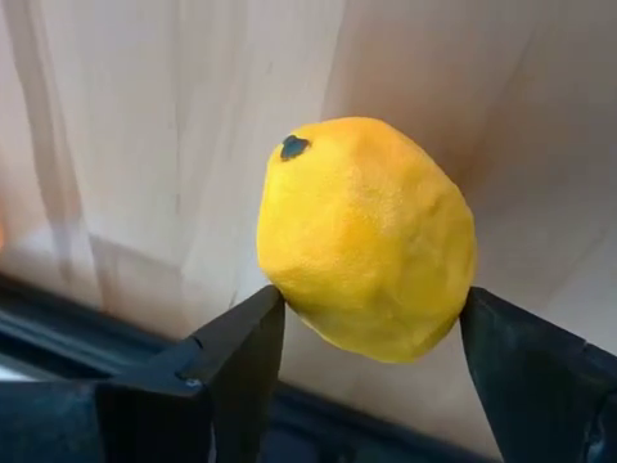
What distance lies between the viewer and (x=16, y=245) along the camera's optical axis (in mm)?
219

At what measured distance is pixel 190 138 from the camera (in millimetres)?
149

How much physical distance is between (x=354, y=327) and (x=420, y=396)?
0.133 m

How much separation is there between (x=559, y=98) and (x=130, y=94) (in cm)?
13.4

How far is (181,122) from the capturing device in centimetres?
14.7

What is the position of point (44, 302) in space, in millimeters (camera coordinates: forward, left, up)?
(231, 144, -39)

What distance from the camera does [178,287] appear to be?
0.204 m

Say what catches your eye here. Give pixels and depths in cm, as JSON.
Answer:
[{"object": "yellow lemon", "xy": [366, 238], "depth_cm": 8.7}]

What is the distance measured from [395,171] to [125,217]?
137 millimetres

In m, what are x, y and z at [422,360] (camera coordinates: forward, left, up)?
(0.188, -0.052, -0.059)

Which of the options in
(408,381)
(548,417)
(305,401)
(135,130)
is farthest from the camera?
(305,401)

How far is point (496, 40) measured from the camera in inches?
4.12

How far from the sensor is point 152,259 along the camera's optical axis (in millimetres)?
196

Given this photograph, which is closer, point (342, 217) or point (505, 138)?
point (342, 217)

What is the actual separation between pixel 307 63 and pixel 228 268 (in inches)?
3.84

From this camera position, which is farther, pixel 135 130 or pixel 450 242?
pixel 135 130

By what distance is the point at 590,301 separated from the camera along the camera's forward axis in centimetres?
14.4

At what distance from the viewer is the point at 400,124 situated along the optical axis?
0.125 metres
